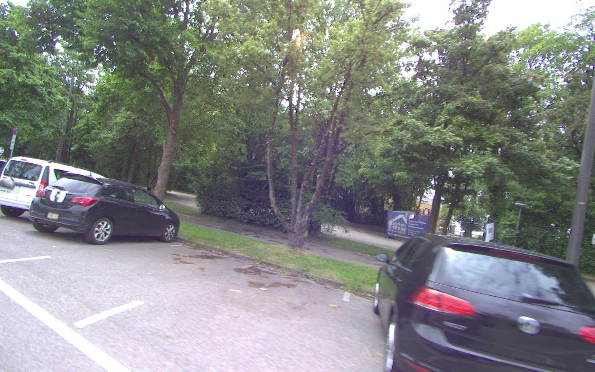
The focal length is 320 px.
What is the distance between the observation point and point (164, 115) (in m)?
14.3

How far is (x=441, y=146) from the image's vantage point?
9.64 meters

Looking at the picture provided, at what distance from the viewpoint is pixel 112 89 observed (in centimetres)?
1481

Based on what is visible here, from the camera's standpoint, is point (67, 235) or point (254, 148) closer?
point (67, 235)

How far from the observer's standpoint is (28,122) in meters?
24.7

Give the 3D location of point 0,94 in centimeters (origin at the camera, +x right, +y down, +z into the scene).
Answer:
(-1903, -560, 2138)

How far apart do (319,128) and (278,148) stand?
97.8 inches

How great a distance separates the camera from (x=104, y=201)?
738 cm

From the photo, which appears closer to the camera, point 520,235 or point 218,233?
point 218,233

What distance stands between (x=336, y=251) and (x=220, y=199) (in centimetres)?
813

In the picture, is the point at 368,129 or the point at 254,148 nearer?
the point at 368,129

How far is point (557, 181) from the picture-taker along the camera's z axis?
34.3 ft

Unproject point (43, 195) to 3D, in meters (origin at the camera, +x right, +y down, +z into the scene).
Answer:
(-5.64, 0.21, 7.30)

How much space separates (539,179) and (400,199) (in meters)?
15.5

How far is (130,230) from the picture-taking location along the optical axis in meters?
8.20

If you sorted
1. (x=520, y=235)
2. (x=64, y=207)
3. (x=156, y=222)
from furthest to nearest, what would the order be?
(x=520, y=235) > (x=156, y=222) > (x=64, y=207)

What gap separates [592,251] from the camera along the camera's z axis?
1577cm

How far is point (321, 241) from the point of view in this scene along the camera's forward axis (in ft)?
48.7

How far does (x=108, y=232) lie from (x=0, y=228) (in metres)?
2.19

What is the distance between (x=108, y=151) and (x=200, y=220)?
39.9 feet

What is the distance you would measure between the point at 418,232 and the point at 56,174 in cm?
1948

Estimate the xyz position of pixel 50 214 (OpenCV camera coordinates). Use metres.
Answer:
(-5.33, 0.60, 7.10)

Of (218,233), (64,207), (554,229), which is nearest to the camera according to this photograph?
(64,207)
